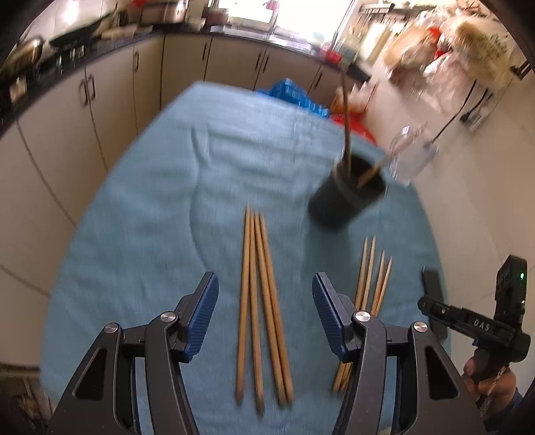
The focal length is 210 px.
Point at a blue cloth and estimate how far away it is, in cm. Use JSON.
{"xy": [164, 219], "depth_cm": 23.5}
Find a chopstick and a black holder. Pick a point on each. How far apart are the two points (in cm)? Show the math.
Chopstick: at (268, 310), depth ≈ 21.4 cm
Black holder: at (338, 200), depth ≈ 25.3 cm
Offset across the image ≈ 15.6 cm
Depth offset = 25.3 - 21.4 = 3.9 cm
Straight-line distance = √(offset across the image² + depth offset²) = √(15.6² + 3.9²) = 16.1 cm
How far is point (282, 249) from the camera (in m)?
0.27
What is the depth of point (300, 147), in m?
0.40
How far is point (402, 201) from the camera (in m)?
0.44
